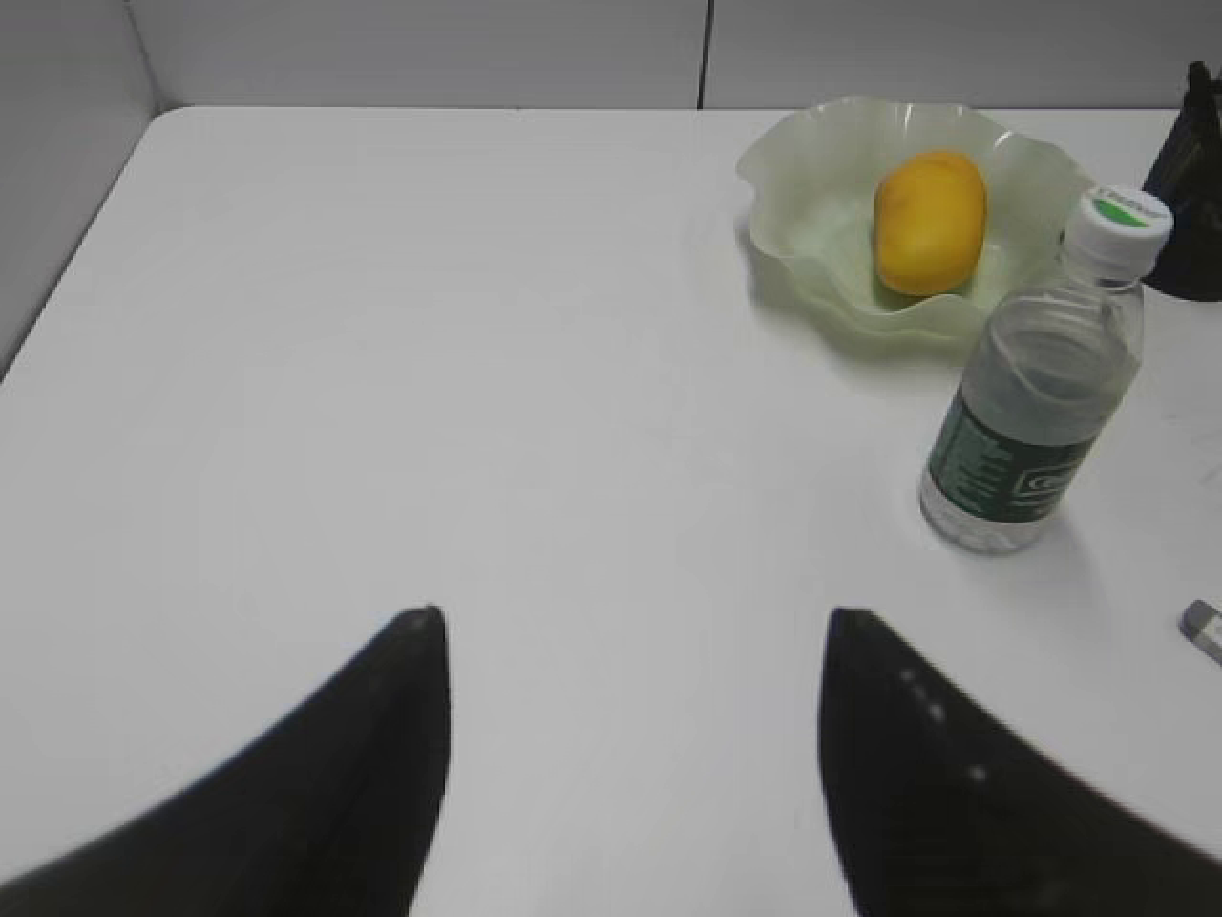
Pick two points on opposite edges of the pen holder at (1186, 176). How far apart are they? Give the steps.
Physical size: about 10.8 cm
Edge pixels: (1182, 104), (1182, 297)
Apparent size = 297 - 104 = 193 px
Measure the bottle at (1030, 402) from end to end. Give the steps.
Physical size: about 16.7 cm
Edge pixels: (953, 541), (1146, 194)
Apparent size = sqrt((1146 - 953)^2 + (541 - 194)^2) = 397 px
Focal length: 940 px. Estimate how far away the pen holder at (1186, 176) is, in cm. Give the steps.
Depth = focal length * physical size / apparent size = 940 * 10.8 / 193 = 52.6 cm
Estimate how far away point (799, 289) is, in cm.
54.0
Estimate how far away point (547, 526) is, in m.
0.430
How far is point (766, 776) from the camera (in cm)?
35.5
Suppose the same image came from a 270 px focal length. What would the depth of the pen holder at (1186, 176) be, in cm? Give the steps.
Depth = focal length * physical size / apparent size = 270 * 10.8 / 193 = 15.1 cm
